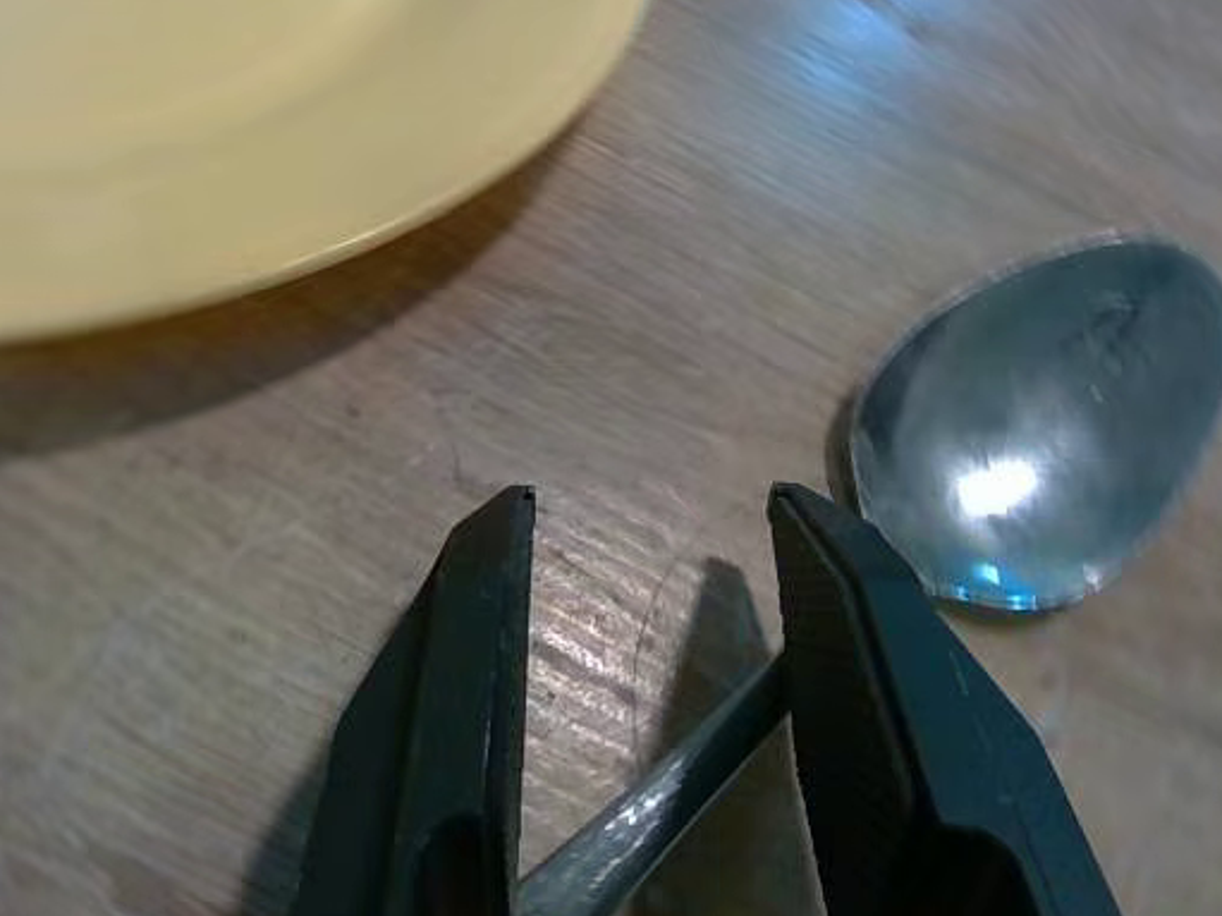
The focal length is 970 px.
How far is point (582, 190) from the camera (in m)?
0.13
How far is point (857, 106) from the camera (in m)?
0.15
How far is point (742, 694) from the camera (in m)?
0.10
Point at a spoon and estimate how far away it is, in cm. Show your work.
Location: (1043, 419)
Edges: (947, 304), (1157, 520)
Span in pixels = sqrt((1157 - 947)**2 + (520 - 304)**2) = 301 px
Actual span ~ 3.6 cm
Distance = focal length * actual span / span in pixels = 970 * 3.6 / 301 = 11.6 cm
